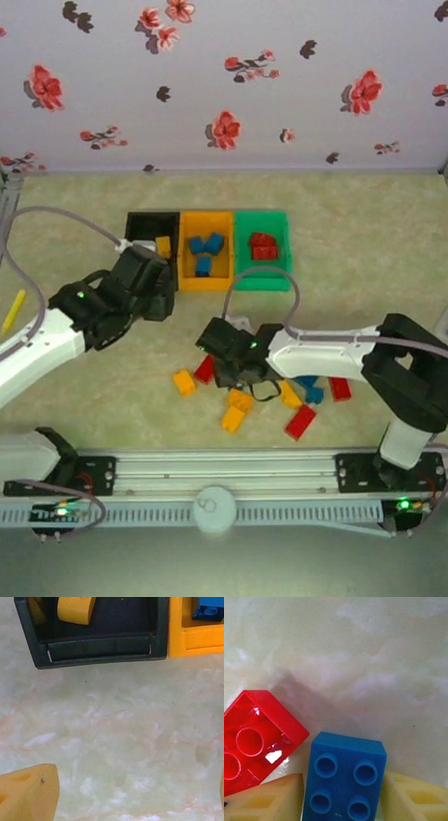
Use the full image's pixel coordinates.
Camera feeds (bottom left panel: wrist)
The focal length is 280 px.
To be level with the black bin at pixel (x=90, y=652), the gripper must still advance 6.1 inches.
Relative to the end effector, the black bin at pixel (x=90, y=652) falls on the left.
